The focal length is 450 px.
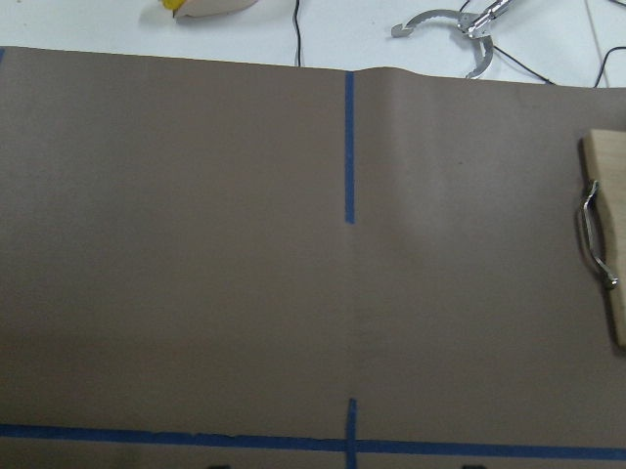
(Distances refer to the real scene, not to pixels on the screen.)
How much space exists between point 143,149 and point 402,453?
15.30 inches

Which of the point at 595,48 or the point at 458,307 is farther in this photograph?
the point at 595,48

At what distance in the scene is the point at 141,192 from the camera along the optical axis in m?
0.462

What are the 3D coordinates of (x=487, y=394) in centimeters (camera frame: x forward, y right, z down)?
(40.5, 15.5, 14.0)

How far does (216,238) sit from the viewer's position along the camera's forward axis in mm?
448

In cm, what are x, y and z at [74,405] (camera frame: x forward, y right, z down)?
(38.8, -20.4, 14.4)

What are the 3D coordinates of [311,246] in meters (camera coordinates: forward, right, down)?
(0.449, -0.002, 0.009)

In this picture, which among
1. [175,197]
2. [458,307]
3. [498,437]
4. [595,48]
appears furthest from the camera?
[595,48]

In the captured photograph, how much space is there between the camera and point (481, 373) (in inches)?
16.20

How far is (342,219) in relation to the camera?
461mm

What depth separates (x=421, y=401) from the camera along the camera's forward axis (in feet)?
1.316

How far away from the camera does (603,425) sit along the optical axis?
39.9cm

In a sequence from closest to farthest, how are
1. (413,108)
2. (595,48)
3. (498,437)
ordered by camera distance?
1. (498,437)
2. (413,108)
3. (595,48)

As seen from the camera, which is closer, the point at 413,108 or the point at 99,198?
the point at 99,198

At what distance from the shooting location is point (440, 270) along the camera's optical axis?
0.446 meters

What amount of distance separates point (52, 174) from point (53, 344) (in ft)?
0.574

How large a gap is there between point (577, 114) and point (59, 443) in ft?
2.028

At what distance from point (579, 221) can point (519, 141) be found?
107mm

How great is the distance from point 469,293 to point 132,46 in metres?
0.569

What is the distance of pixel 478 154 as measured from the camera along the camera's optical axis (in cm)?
49.5

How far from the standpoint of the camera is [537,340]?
0.424 m

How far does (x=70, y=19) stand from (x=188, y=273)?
48.7 cm

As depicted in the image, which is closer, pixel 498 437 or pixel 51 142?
pixel 498 437
